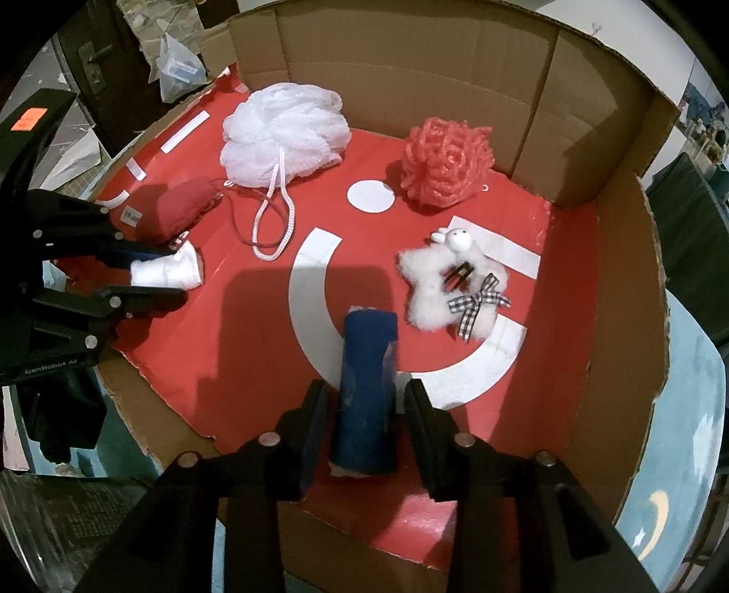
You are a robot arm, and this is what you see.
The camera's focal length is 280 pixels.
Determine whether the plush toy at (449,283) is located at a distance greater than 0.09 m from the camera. Yep
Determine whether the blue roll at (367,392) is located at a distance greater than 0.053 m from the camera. Yep
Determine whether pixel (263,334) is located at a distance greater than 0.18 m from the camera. Nope
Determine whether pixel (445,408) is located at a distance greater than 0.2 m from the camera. Nope
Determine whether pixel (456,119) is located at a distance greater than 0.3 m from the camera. Nope
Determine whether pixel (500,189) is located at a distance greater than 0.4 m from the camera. Nope
